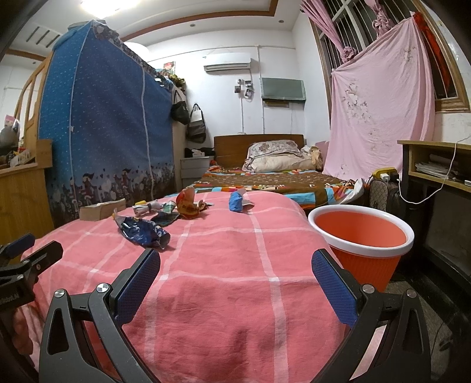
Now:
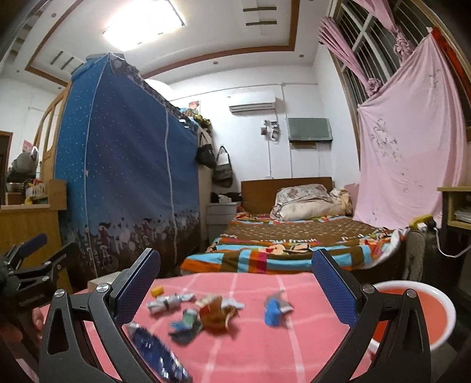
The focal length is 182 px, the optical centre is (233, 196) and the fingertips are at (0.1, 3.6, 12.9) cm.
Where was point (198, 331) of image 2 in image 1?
[175, 218]
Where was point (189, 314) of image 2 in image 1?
[168, 205]
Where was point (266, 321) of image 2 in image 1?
[230, 207]
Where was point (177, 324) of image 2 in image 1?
[158, 214]
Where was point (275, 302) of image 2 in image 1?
[238, 193]
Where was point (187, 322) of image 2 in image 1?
[166, 210]
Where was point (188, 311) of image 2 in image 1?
[167, 203]
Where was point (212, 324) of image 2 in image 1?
[187, 212]
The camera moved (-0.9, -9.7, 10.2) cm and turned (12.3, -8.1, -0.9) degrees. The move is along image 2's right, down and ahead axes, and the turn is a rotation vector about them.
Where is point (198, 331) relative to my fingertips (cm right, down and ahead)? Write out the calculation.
In image 1: (175, 218)
Lens distortion: too large to triangulate
Estimated depth ≈ 21.6 cm
Right of the camera ≈ -5.3 cm
Down from the camera ≈ 20.3 cm
Offset = (right, down, depth) - fingertips = (-5.3, 20.3, 21.6) - (0.1, 3.6, 12.9) = (-5.4, 16.7, 8.7) cm
If I closed now, would that point be between the fingertips? no
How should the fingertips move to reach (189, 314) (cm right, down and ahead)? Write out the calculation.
In image 1: (168, 205)
Lens distortion: too large to triangulate
Estimated depth ≈ 23.6 cm
Right of the camera ≈ -6.9 cm
Down from the camera ≈ 18.5 cm
Offset = (right, down, depth) - fingertips = (-6.9, 18.5, 23.6) - (0.1, 3.6, 12.9) = (-7.0, 14.9, 10.7) cm
If I closed now, would that point be between the fingertips? no
